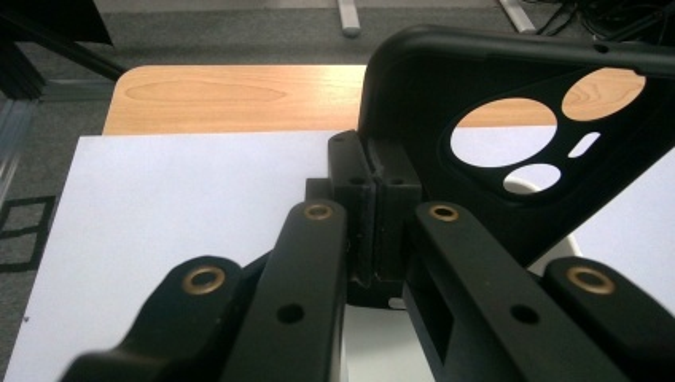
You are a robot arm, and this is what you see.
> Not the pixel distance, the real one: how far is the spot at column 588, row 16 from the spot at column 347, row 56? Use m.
1.09 m
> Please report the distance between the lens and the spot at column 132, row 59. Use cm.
121 cm
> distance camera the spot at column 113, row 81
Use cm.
108 cm
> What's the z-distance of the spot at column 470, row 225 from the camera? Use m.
0.07 m
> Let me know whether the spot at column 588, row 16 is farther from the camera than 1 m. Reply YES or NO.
YES
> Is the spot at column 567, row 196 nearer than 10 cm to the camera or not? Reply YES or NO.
NO
